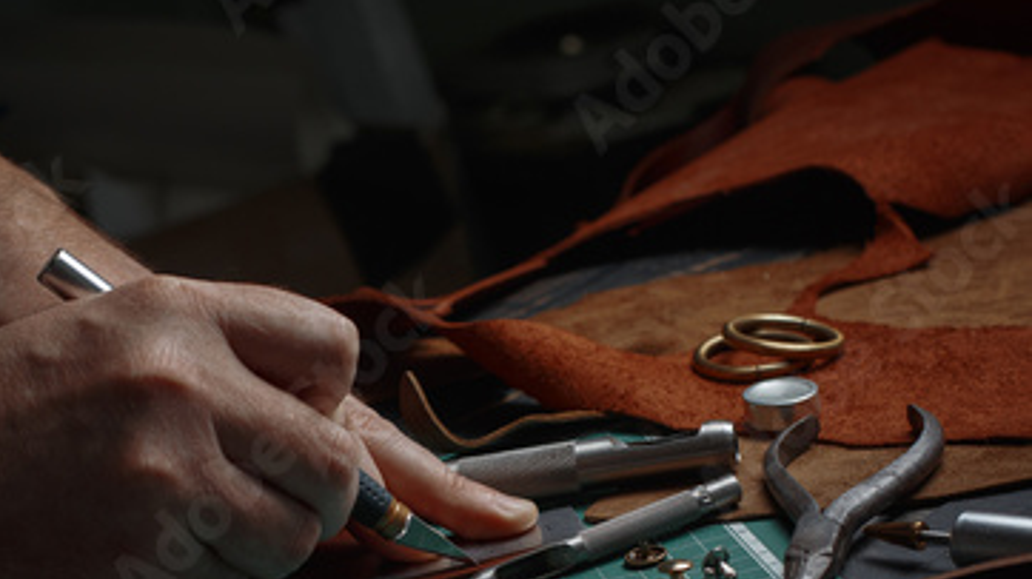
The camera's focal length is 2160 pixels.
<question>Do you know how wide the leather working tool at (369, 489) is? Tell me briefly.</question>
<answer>Best guess: 1.4cm.</answer>
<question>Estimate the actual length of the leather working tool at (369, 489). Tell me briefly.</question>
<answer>About 15.3cm, I think.</answer>
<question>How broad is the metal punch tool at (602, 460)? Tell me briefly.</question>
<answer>Just about 1.4cm.</answer>
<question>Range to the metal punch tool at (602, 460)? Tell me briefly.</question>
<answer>Close to 68.5cm.</answer>
